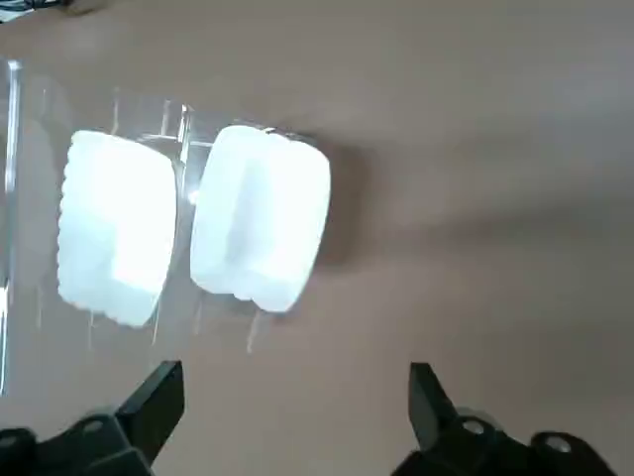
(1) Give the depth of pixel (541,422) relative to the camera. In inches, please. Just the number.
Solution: 16.9
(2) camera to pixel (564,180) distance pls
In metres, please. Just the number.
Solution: 0.378
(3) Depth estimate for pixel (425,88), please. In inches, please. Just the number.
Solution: 15.3
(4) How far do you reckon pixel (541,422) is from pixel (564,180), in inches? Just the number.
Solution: 10.6
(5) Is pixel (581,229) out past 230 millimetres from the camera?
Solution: yes
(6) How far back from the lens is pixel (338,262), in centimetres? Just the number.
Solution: 44.6
